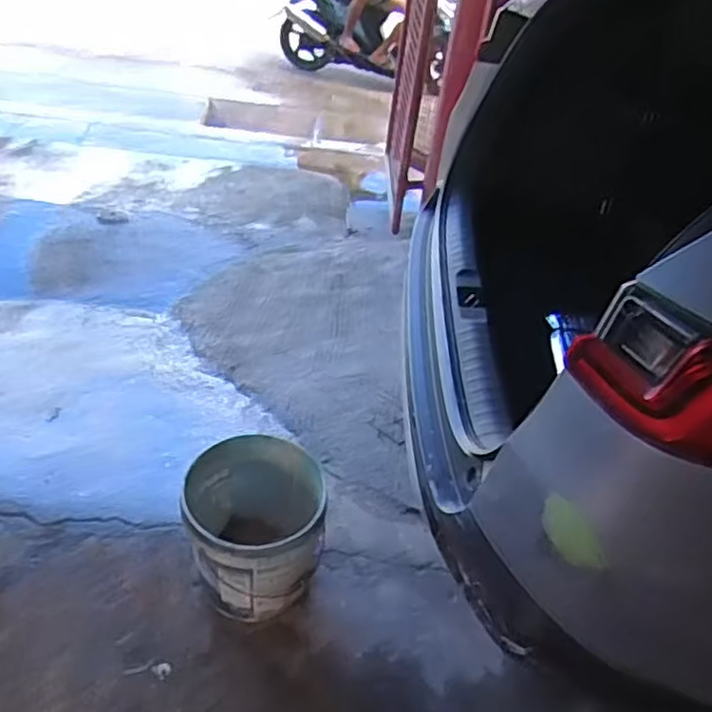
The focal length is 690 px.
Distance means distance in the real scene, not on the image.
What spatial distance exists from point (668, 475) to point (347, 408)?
159.7cm

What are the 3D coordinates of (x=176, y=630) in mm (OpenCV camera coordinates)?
(-412, 630, 1584)

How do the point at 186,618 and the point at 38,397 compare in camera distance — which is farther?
the point at 38,397

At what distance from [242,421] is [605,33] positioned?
1.539m

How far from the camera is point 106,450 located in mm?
2082

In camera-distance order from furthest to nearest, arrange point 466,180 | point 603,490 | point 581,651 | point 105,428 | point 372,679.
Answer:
1. point 105,428
2. point 466,180
3. point 372,679
4. point 581,651
5. point 603,490

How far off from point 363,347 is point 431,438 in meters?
1.373

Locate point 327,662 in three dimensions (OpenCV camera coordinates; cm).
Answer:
(-6.6, 69.3, 156.4)

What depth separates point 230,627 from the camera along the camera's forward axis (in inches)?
62.21

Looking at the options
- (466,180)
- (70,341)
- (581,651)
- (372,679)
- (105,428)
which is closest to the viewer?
(581,651)

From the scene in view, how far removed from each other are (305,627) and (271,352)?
130.2 cm

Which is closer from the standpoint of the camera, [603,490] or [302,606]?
[603,490]

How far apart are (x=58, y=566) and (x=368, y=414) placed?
41.14 inches

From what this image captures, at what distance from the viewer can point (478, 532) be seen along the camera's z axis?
113.1cm

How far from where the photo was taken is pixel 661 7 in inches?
64.26

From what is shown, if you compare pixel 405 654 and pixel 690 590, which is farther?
pixel 405 654

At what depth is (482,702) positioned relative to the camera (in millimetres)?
1527

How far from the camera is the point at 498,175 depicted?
2.017 m

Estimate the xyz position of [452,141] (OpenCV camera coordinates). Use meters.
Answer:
(0.281, -0.623, 2.011)

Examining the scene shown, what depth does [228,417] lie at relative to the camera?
229.7cm

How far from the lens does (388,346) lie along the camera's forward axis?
269.4 centimetres

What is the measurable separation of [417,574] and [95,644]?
0.775 m

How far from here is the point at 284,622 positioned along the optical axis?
1.607 m
